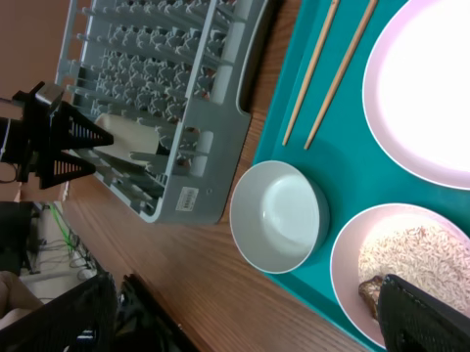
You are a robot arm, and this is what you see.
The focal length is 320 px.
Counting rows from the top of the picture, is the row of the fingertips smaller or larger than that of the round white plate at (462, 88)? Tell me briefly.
The row number is larger for the fingertips.
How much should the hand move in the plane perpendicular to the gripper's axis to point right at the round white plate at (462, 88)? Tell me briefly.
Approximately 183 mm to the right and 27 mm up.
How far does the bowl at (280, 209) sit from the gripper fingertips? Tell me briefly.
I'd put it at 294 mm.
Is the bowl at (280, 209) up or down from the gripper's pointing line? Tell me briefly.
Move down.
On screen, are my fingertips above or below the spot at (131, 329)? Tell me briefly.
In the photo, the fingertips are above the spot at (131, 329).
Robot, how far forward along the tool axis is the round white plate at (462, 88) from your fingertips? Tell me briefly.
203 mm or so.
